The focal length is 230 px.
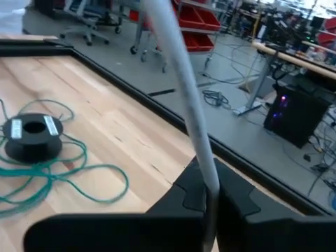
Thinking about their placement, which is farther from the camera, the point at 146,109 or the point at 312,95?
the point at 312,95

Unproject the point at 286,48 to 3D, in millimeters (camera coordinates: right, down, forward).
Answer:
(1160, -761, 2129)

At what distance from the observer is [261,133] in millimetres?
2263

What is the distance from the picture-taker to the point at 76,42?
10.788 ft

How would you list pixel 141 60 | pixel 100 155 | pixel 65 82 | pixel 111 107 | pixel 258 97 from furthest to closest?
pixel 141 60, pixel 258 97, pixel 65 82, pixel 111 107, pixel 100 155

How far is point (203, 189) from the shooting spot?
70 millimetres

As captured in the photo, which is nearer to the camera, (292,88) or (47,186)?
(47,186)

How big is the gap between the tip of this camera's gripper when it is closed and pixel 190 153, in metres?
0.308

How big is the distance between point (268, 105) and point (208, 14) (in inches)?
65.67

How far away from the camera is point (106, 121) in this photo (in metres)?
0.439

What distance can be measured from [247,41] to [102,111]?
5734 mm

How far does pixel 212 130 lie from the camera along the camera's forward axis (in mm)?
2085

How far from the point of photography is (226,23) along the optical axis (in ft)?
17.880

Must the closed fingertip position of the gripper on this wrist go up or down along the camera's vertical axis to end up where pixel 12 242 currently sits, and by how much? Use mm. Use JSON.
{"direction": "down", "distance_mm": 93}

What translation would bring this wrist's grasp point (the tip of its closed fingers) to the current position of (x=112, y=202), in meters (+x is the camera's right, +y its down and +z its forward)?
(-0.089, 0.077, 0.181)

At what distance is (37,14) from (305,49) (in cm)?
413.1

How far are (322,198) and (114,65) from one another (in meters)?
2.598

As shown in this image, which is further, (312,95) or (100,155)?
(312,95)

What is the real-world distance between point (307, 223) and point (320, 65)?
236.1 centimetres

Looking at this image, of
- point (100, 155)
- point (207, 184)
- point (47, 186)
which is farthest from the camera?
point (100, 155)

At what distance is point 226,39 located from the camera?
5.512m

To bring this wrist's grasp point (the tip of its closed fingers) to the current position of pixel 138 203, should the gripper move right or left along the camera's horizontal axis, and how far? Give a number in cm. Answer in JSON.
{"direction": "left", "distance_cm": 5.7}

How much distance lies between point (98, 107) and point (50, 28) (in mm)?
3649

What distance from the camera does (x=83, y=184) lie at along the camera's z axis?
0.304 meters

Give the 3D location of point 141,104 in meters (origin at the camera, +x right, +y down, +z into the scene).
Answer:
(-0.059, -0.051, 0.532)

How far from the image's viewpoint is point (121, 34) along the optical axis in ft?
14.471

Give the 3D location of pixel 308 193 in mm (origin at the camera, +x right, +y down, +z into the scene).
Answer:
(1039, 498, 1574)
